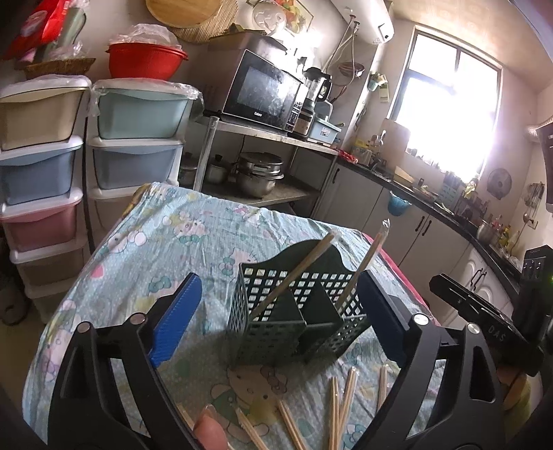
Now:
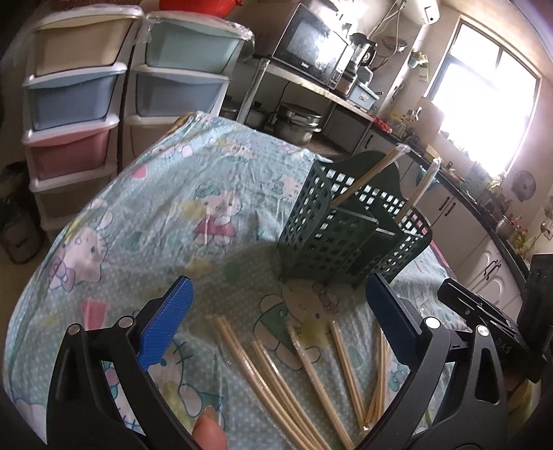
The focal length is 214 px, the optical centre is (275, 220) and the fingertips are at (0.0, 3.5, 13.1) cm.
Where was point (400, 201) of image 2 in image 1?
[347, 275]
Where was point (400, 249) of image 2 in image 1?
[343, 331]
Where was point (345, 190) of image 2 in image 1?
[279, 282]
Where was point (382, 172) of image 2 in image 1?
[317, 259]
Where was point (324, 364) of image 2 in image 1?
[273, 437]
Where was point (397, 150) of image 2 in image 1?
[332, 234]
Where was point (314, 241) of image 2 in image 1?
[247, 342]
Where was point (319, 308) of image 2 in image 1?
[267, 390]
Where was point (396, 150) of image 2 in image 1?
[331, 234]
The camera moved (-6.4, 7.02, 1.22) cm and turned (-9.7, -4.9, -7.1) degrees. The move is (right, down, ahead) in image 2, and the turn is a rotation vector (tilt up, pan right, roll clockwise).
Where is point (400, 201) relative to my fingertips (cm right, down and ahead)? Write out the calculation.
In image 1: (347, 275)
Lens distortion: too large to triangulate
Depth ≈ 27.2 cm
Right of the camera ≈ 18.2 cm
Down from the camera ≈ -2.9 cm
Offset = (right, down, depth) - fingertips = (18.2, -2.9, 27.2) - (0.0, 3.5, 13.1) = (18.2, -6.4, 14.1) cm
Is that point where the fingertips would close? no
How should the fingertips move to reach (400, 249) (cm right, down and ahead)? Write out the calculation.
In image 1: (343, 331)
Lens distortion: too large to triangulate
Depth ≈ 23.2 cm
Right of the camera ≈ 15.6 cm
Down from the camera ≈ 3.6 cm
Offset = (right, down, depth) - fingertips = (15.6, 3.6, 23.2) - (0.0, 3.5, 13.1) = (15.6, 0.1, 10.1) cm
Is that point where the fingertips would close? no
